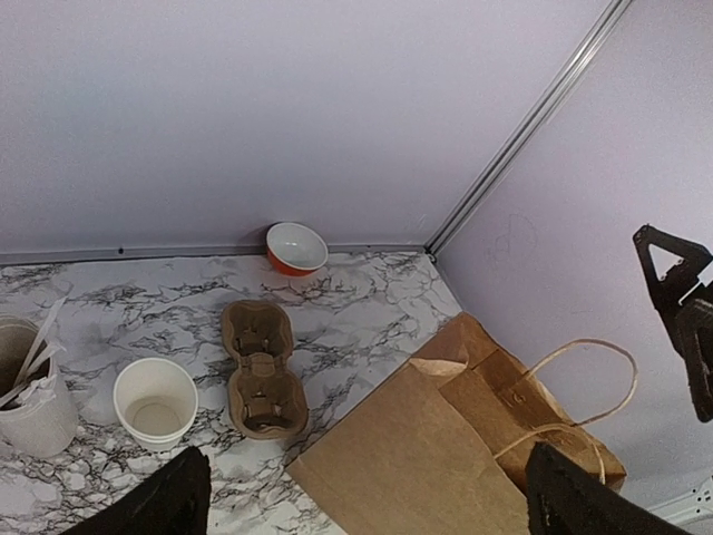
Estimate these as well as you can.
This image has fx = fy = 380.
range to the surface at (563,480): 7 cm
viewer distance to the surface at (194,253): 62 cm
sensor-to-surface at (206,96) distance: 44 cm
